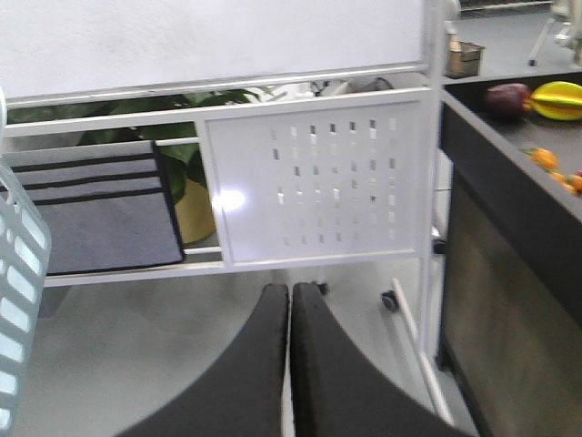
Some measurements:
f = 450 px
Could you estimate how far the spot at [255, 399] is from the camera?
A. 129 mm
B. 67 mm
B. 67 mm
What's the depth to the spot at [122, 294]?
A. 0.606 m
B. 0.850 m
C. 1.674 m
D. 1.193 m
C. 1.674 m
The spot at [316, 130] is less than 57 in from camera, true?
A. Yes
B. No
A. Yes
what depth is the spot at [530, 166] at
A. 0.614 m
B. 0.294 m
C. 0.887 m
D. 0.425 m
A. 0.614 m
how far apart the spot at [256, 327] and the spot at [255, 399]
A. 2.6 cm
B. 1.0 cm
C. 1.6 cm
A. 2.6 cm
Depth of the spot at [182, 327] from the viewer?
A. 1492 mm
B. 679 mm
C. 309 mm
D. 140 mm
A. 1492 mm
